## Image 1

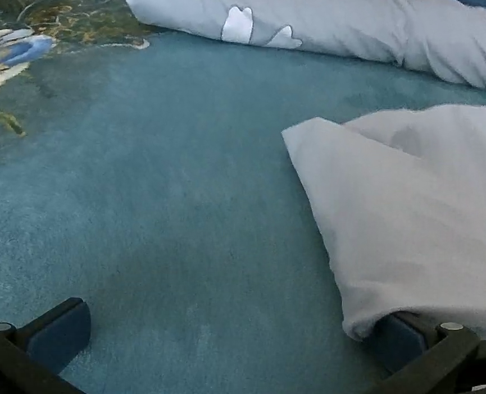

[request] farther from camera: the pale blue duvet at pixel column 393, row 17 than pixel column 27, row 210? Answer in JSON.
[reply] {"value": true}
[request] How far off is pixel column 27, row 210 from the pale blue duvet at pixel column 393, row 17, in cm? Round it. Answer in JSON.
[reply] {"value_cm": 31}
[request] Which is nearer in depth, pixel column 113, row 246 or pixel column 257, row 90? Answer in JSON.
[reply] {"value": "pixel column 113, row 246"}
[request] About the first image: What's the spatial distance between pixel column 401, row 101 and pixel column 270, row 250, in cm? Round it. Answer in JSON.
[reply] {"value_cm": 19}
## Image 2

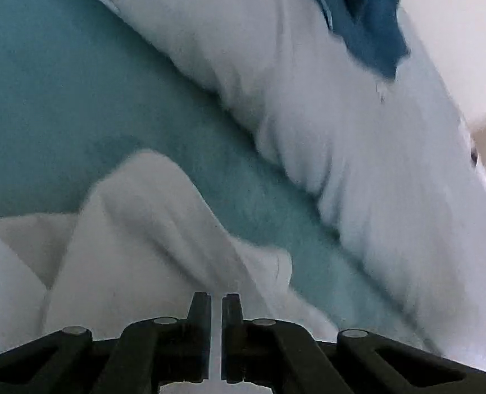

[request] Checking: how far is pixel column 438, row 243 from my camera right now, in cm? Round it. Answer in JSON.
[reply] {"value_cm": 40}
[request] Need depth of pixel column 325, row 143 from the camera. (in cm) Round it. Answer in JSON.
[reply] {"value_cm": 27}
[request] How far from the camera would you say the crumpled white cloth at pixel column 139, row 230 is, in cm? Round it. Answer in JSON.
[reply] {"value_cm": 17}
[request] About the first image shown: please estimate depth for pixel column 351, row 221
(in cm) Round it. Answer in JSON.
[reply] {"value_cm": 17}
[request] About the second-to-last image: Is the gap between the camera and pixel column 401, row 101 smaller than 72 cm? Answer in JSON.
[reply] {"value": true}
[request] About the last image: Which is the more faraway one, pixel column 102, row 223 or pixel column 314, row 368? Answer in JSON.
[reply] {"value": "pixel column 102, row 223"}
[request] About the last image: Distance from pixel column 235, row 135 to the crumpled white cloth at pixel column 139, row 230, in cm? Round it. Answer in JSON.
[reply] {"value_cm": 12}
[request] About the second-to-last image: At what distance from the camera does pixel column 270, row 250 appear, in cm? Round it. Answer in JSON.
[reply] {"value_cm": 17}
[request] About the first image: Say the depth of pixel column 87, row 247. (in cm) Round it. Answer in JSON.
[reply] {"value_cm": 17}
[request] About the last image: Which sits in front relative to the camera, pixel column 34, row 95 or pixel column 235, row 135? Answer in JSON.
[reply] {"value": "pixel column 34, row 95"}
